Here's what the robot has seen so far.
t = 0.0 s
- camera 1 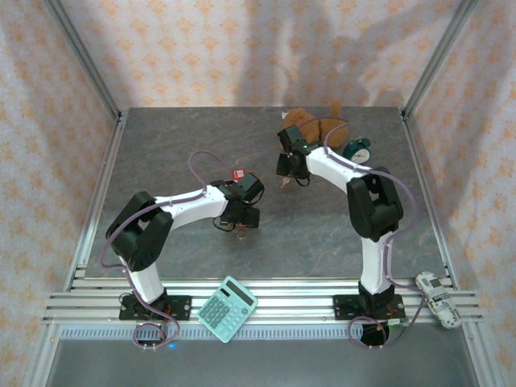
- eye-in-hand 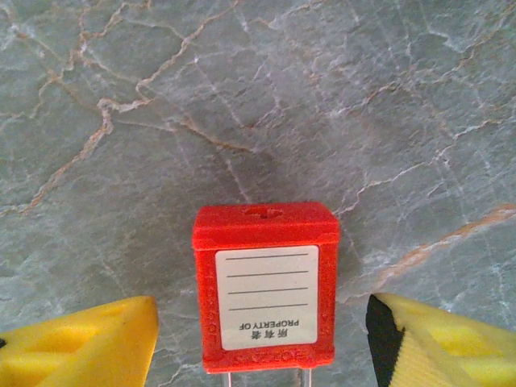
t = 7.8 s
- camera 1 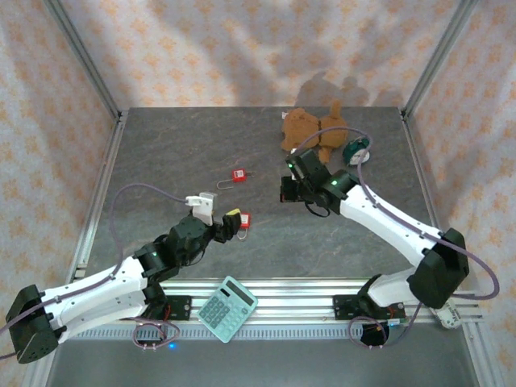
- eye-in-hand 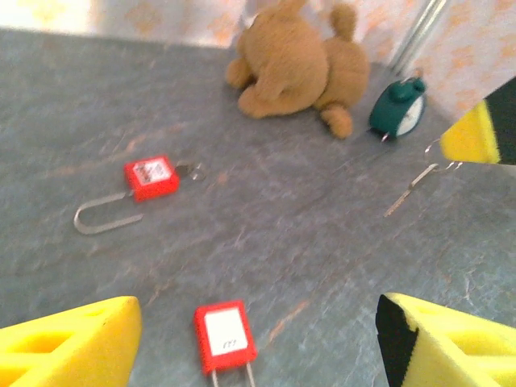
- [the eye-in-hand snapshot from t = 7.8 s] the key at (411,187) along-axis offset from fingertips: 35.1 cm.
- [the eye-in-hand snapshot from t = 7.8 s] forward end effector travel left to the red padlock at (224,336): 9.7 cm.
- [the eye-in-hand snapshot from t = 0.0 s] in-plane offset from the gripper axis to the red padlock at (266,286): 0.2 cm right; 1.3 cm up.
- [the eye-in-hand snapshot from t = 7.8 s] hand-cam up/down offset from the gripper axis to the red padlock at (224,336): 12.7 cm down.
